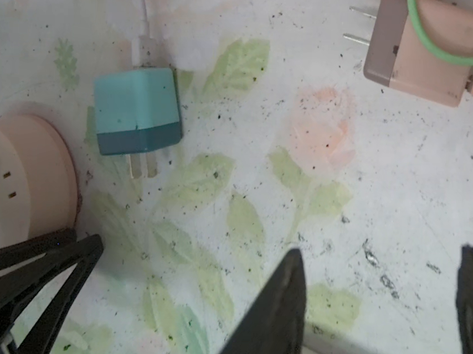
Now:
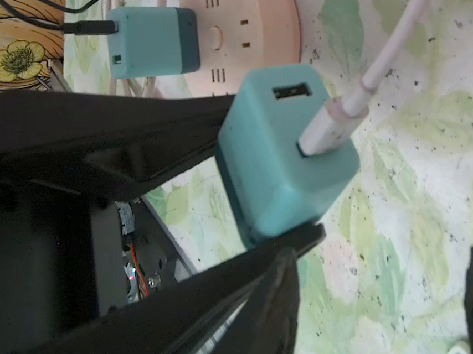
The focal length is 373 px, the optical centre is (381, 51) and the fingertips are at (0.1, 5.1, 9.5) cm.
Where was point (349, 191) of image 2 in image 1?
[145, 282]
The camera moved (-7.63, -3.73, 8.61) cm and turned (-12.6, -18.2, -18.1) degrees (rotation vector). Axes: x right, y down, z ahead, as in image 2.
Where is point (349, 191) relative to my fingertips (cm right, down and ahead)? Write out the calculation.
Match in image 1: (145, 282)
Lens distortion: small
Without the rotation = (145, 282) rotated by (12.6, 18.2, 18.1) degrees = (263, 110)
Disparity in x = 263 − 349 = -86 px
Pixels from centre = 263 − 381 = -118 px
Depth = (focal length × move right − pixels from centre × move ahead) / disparity = (373 × (-7.63) − (-118) × 8.61) / (-86) = (-2845.99 − (-1015.98)) / (-86) = -1830.01 / (-86) = 21.3 cm
Right of the camera ≈ -1.8 cm
Down from the camera ≈ 7.4 cm
Offset = (right, down, depth) − fingertips = (-1.8, 7.4, 21.3) − (0.1, 5.1, 9.5) = (-1.9, 2.3, 11.8) cm
If I closed now, would that point be between the fingertips? no
